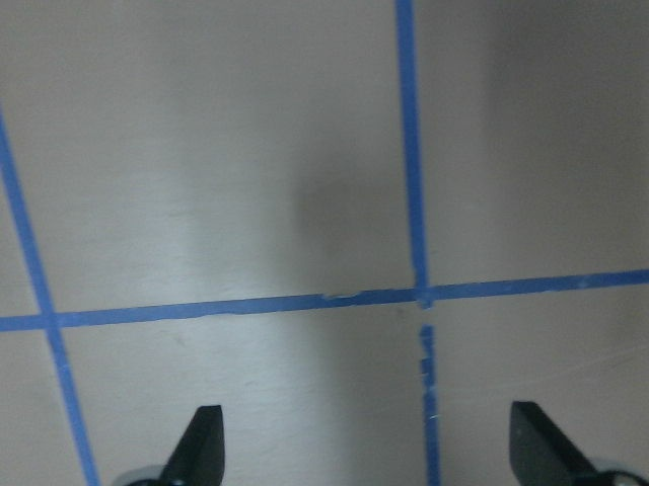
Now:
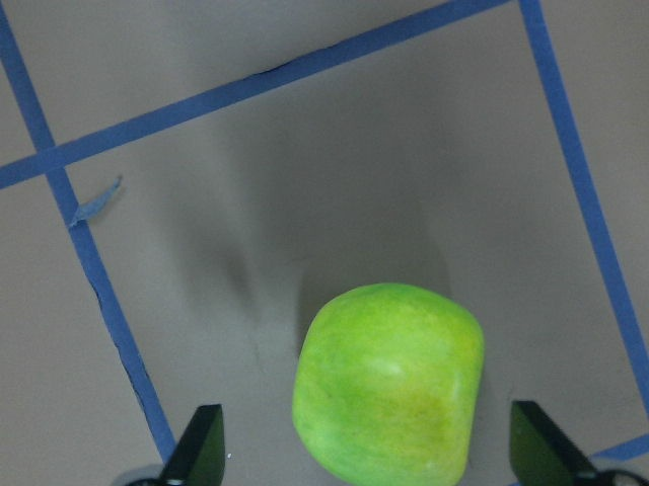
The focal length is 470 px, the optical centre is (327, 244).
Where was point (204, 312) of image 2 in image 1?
out of view
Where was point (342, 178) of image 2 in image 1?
out of view
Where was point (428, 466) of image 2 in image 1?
out of view
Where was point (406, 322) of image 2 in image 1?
out of view
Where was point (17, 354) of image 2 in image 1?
out of view
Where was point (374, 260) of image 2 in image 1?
out of view
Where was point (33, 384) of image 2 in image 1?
out of view
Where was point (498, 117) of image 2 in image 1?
out of view
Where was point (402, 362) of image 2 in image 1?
out of view
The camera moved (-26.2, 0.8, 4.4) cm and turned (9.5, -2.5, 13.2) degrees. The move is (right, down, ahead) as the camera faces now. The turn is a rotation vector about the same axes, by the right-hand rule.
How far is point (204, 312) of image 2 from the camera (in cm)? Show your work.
Match in image 1: out of view, so can't triangulate
Depth ≈ 23.0 cm
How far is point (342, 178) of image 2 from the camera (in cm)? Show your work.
Match in image 1: out of view, so can't triangulate
Depth ≈ 22.6 cm
